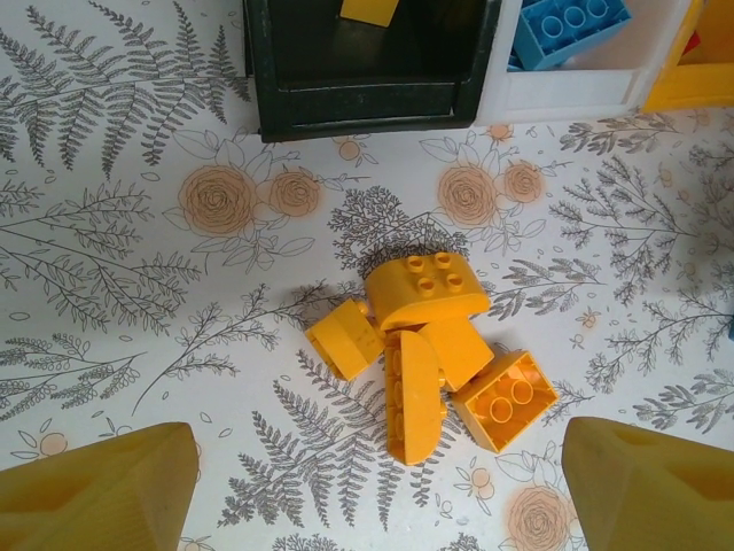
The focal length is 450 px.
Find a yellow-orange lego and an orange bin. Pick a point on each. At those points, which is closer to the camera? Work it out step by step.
Yellow-orange lego: at (510, 393), depth ~ 23.7 cm
Orange bin: at (696, 79), depth ~ 28.7 cm
Depths: 23.7 < 28.7
Closer: yellow-orange lego
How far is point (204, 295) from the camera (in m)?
0.23
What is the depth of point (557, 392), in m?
0.27
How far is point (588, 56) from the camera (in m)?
0.30
